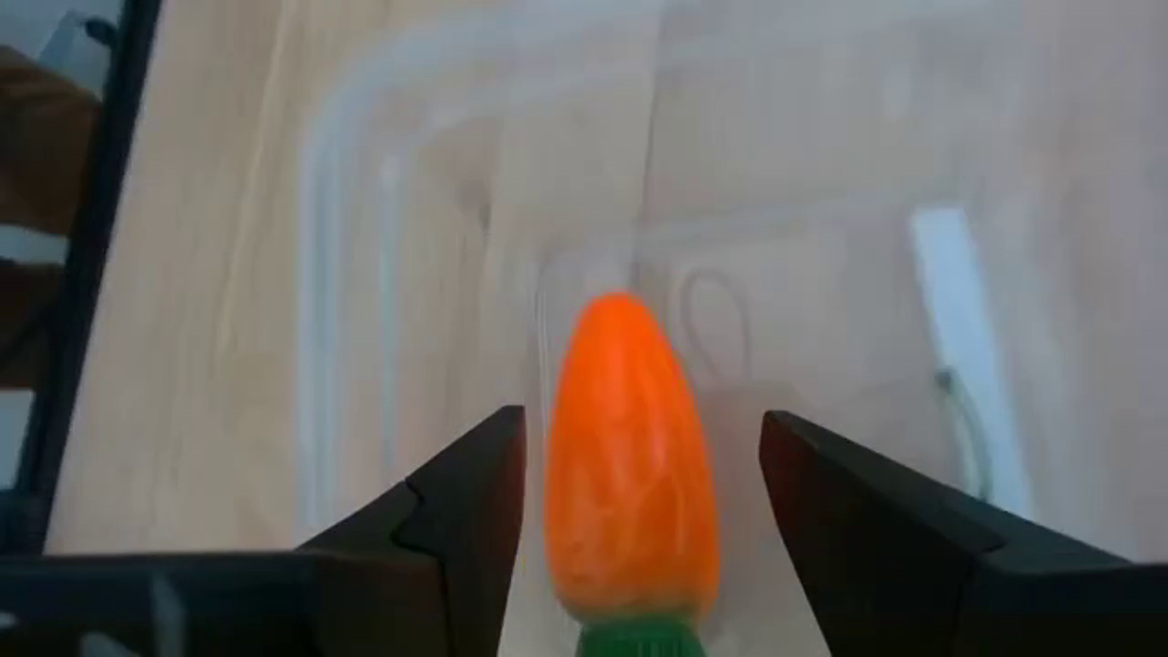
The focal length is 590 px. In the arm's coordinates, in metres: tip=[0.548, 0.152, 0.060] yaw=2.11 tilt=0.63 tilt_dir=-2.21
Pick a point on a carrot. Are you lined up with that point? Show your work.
Carrot: pixel (630, 522)
Where the gripper would land if it went straight down: (647, 437)
Gap right in the picture: about -0.003 m
Gap up in the picture: about -0.015 m
Picture right, in the arm's axes = (cos(yaw), sin(yaw)) = (cos(2.11), sin(2.11)) = (-0.513, 0.858)
Picture up, in the arm's axes = (-sin(yaw), cos(yaw)) = (-0.858, -0.513)
Move = gap right * picture right + gap up * picture up = -0.003 * (-0.513, 0.858) + (-0.015) * (-0.858, -0.513) = (0.014, 0.005) m
Goal = tip + move = (0.548, 0.152) + (0.014, 0.005) = (0.562, 0.157) m
Length of the move = sqrt(0.014^2 + 0.005^2) = 0.015 m
Lined up (within 0.02 m)? 0.015 < 0.02, so yes
